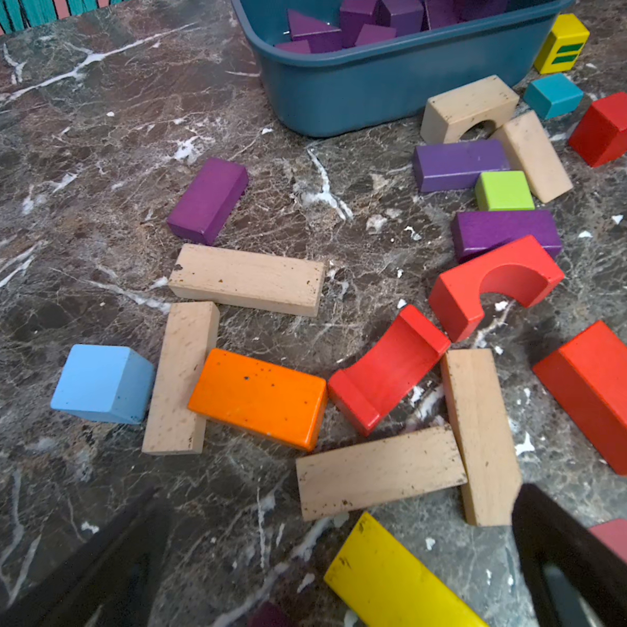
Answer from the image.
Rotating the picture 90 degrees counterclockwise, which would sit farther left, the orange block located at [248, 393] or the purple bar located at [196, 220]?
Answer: the purple bar
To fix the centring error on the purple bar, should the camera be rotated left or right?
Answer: left
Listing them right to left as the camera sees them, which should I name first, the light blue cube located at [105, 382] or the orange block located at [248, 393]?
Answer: the orange block
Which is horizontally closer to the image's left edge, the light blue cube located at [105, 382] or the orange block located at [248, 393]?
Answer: the light blue cube
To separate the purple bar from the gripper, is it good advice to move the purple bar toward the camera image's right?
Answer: no
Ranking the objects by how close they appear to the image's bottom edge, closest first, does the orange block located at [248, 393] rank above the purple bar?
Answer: yes
